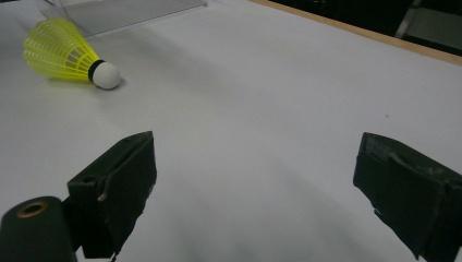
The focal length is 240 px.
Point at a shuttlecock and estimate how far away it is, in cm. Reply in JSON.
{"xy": [65, 51], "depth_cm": 23.4}
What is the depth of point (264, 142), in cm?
20.5
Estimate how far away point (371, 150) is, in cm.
8.3
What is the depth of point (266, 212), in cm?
15.9
